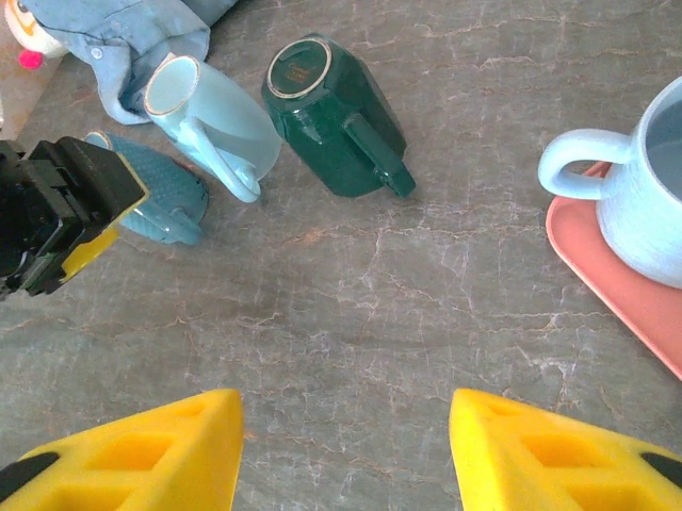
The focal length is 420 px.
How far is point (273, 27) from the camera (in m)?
0.463
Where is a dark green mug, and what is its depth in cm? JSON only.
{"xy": [325, 101], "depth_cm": 26.2}
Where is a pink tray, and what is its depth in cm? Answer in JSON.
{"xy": [647, 306], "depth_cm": 24.9}
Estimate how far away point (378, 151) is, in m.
0.281
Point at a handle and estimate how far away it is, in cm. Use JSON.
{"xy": [391, 170], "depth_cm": 28.6}
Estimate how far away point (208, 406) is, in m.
0.080
